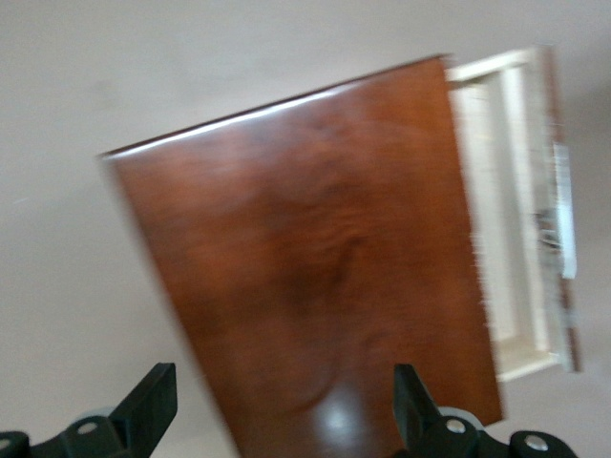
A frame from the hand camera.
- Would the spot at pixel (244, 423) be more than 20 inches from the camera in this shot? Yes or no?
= no
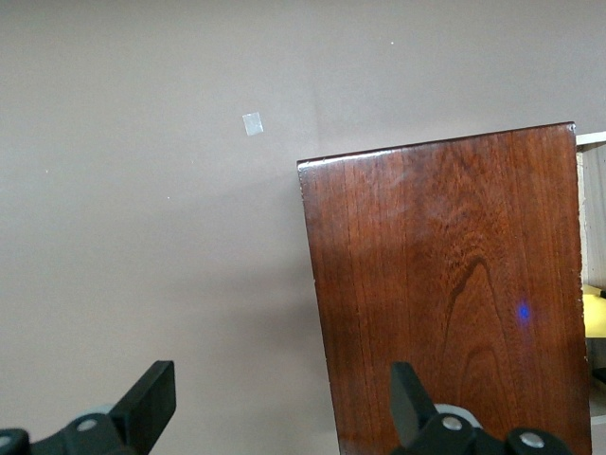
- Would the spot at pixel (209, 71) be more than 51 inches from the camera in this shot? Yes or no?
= no
